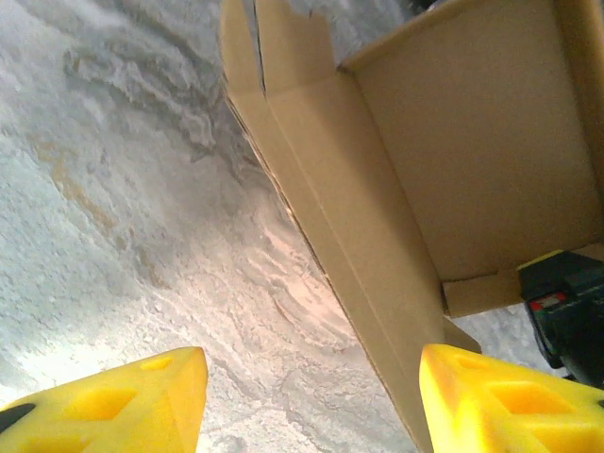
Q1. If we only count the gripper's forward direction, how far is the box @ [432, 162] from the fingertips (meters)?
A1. 0.213m

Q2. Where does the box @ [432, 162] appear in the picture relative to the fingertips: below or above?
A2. above

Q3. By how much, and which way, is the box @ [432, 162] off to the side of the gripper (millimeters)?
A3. 94mm right

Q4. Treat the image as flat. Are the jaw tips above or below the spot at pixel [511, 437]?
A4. above

